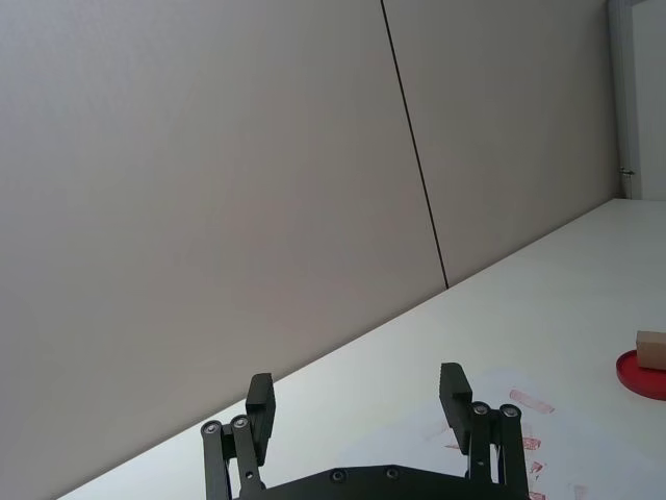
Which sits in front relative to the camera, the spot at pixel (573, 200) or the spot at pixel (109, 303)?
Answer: Going with the spot at pixel (109, 303).
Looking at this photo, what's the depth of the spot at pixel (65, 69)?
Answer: I'd say 38.5 cm.
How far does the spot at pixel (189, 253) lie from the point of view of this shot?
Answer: It's roughly 46.2 cm from the lens.
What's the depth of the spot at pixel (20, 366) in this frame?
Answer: 40.5 cm, roughly.
